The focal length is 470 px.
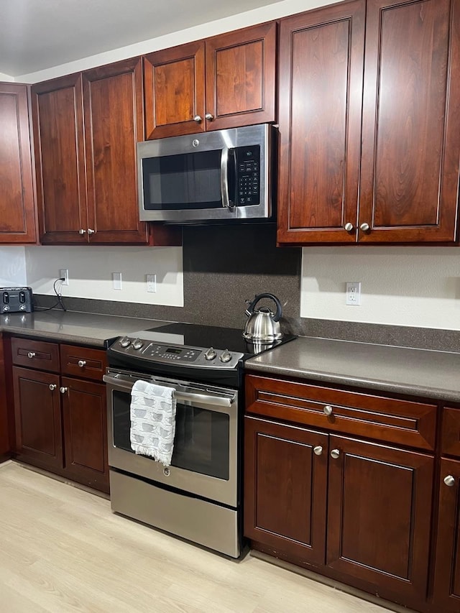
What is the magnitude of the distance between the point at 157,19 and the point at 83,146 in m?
0.82

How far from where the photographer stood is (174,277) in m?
2.97

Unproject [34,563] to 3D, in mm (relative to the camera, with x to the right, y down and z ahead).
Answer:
(-885, 1167, 2148)

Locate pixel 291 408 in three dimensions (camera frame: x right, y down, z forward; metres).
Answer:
(0.25, 0.42, 1.94)

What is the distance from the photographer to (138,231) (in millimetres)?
2674

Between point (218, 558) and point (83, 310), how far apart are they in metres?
1.97

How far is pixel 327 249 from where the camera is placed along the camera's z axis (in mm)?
2398

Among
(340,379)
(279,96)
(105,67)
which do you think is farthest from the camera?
(105,67)

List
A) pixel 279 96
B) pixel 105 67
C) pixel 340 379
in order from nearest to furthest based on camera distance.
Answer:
1. pixel 340 379
2. pixel 279 96
3. pixel 105 67

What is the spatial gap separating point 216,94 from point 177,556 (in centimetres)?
218

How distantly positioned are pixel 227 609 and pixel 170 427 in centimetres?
75

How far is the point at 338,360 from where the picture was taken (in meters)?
2.01

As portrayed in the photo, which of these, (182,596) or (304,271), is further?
(304,271)

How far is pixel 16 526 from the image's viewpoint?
2.43 m

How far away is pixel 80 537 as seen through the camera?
233 cm

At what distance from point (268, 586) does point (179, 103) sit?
228cm

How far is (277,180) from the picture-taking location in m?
2.16

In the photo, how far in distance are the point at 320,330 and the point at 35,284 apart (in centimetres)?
235

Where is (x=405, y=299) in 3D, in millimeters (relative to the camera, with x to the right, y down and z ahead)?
(820, -34, 2211)

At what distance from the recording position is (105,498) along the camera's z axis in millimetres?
2693

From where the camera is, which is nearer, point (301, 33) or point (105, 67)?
point (301, 33)

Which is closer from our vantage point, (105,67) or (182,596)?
(182,596)

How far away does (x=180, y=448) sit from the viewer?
7.25 ft
